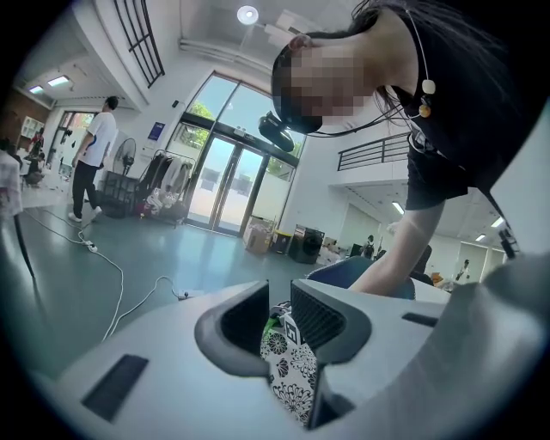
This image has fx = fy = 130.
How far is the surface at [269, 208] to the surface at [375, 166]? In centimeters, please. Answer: That's roughly 289.0 cm.
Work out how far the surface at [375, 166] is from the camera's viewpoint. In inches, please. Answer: That's 100.2 in.
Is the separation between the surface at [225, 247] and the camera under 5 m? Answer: Yes.
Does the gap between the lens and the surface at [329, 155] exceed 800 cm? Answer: No.
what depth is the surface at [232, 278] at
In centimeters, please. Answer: About 140.2 cm.
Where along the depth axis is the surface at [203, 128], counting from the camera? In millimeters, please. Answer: The camera is 2533 mm from the surface at [203, 128].
